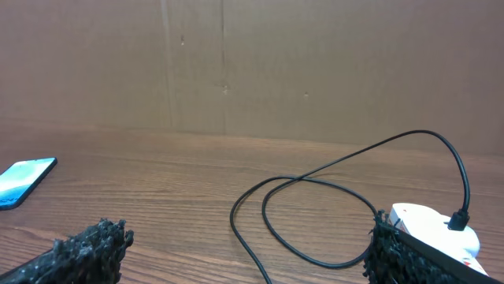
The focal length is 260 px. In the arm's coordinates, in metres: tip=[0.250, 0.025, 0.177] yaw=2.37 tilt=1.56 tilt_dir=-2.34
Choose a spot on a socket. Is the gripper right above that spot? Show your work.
Socket: at (429, 225)
Spot straight below the gripper: below the picture
Error right in the picture ≈ 0.205 m
Error up in the picture ≈ 0.151 m
Picture right, in the arm's axes = (cos(yaw), sin(yaw)) = (cos(2.37), sin(2.37)) = (-0.717, 0.697)
Picture up, in the arm's axes = (-sin(yaw), cos(yaw)) = (-0.697, -0.717)
Move = error right × picture right + error up × picture up = 0.205 × (-0.717, 0.697) + 0.151 × (-0.697, -0.717) = (-0.252, 0.035) m
Target = tip + move = (0.250, 0.025) + (-0.252, 0.035) = (-0.002, 0.060) m
Length of the move = √((-0.252)² + 0.035²) = 0.254 m
Lined up (within 0.02 m)? 0.254 ≥ 0.02, so no
